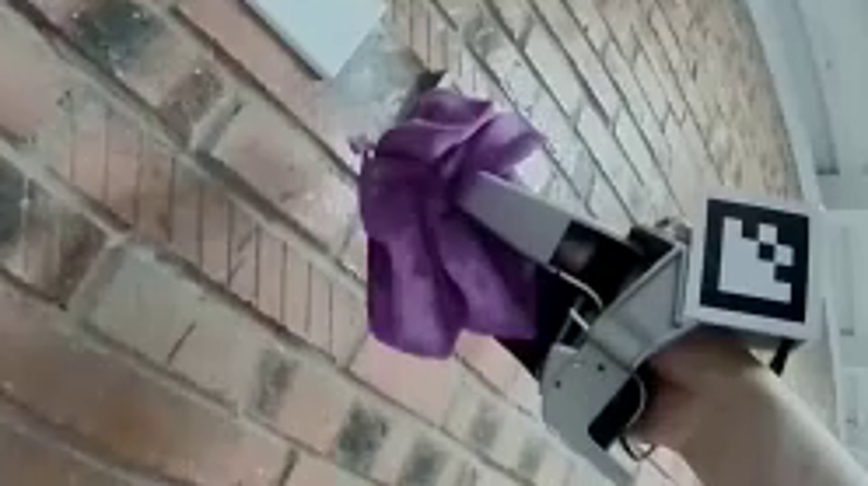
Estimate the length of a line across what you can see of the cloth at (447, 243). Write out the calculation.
True span ≈ 15.1 cm
Endpoints: (443, 355), (453, 93)
Span in pixels = √((453 − 443)² + (355 − 93)²) = 262 px
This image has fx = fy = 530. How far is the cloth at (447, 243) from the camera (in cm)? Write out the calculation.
Depth = focal length × true span ÷ span in pixels = 530 × 15.1 ÷ 262 = 30.5 cm
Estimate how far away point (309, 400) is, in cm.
37.0
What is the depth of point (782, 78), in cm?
127.8
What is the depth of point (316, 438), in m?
0.373
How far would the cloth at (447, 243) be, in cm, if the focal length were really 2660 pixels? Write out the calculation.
Depth = focal length × true span ÷ span in pixels = 2660 × 15.1 ÷ 262 = 153.3 cm
